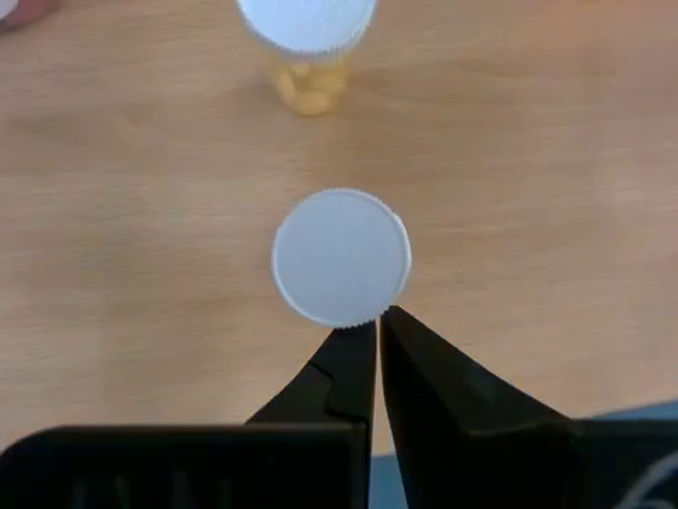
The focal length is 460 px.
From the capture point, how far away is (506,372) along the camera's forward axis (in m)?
0.155

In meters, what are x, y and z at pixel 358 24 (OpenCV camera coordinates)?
(0.004, -0.043, 0.085)

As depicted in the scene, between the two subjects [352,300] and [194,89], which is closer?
[352,300]

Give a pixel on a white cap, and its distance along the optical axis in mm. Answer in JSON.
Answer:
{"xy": [341, 258], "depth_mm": 85}

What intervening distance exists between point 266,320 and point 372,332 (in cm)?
6.7

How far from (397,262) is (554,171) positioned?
95 millimetres

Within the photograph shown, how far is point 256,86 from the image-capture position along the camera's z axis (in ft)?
0.471

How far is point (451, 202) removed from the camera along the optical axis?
0.150 meters

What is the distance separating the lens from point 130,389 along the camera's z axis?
14.7 centimetres

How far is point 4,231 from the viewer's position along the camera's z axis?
0.142 m

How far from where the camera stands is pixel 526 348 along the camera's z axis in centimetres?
15.5

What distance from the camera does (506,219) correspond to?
15.2cm

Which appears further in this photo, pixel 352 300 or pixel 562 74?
pixel 562 74

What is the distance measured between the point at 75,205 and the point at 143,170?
2.4 cm

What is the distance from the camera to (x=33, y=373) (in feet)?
0.476

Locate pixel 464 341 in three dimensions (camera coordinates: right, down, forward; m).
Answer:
(0.042, 0.029, 0.154)
